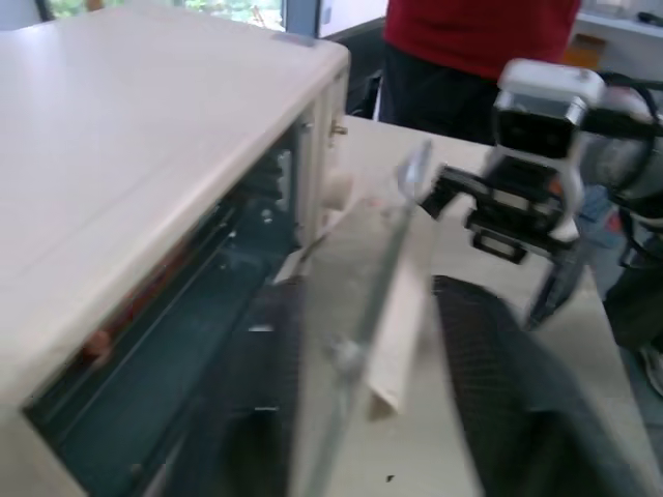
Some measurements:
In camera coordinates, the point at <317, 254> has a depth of 362 millimetres.
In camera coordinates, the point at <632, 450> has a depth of 289 millimetres.
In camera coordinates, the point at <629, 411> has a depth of 313 millimetres.
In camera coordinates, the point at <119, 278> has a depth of 124 millimetres.
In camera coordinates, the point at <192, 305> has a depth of 330 millimetres.
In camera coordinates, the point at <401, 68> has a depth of 873 millimetres.
